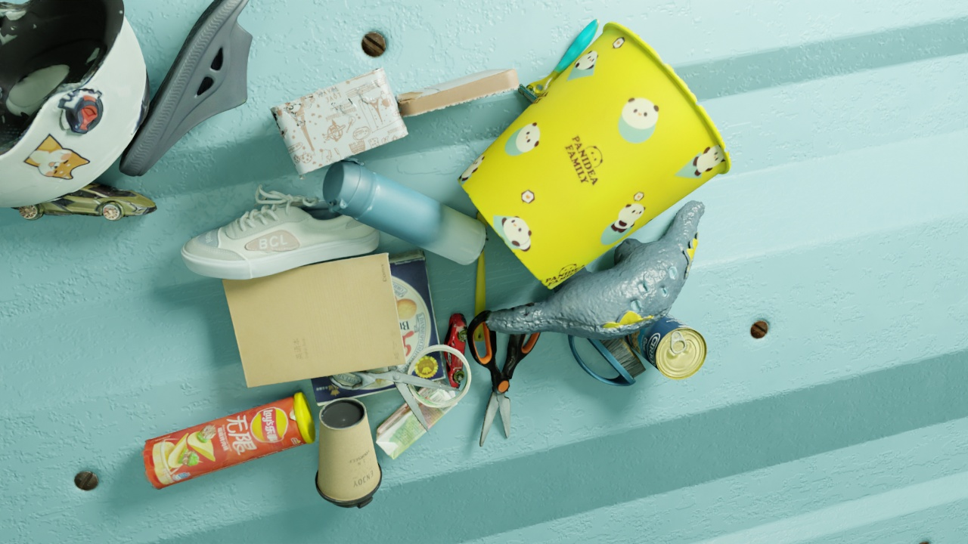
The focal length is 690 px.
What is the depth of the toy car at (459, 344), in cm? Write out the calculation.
Edges: (456, 313), (453, 386)
Physical span parallel to the image plane ~ 10.2 cm
Apparent span = sqrt((456 - 453)**2 + (386 - 313)**2) = 73 px
Distance from the camera = focal length * physical span / apparent span = 690 * 10.2 / 73 = 96.4 cm
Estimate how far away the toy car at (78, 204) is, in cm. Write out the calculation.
Edges: (17, 207), (156, 209)
Physical span parallel to the image plane ~ 16.5 cm
Apparent span = sqrt((156 - 17)**2 + (209 - 207)**2) = 139 px
Distance from the camera = focal length * physical span / apparent span = 690 * 16.5 / 139 = 81.9 cm
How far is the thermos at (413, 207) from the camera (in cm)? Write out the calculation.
Edges: (324, 177), (481, 252)
Physical span parallel to the image plane ~ 21.6 cm
Apparent span = sqrt((481 - 324)**2 + (252 - 177)**2) = 174 px
Distance from the camera = focal length * physical span / apparent span = 690 * 21.6 / 174 = 85.7 cm
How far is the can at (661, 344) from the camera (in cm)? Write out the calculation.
Edges: (643, 327), (698, 371)
Physical span parallel to the image plane ~ 9.9 cm
Apparent span = sqrt((698 - 643)**2 + (371 - 327)**2) = 70 px
Distance from the camera = focal length * physical span / apparent span = 690 * 9.9 / 70 = 97.6 cm
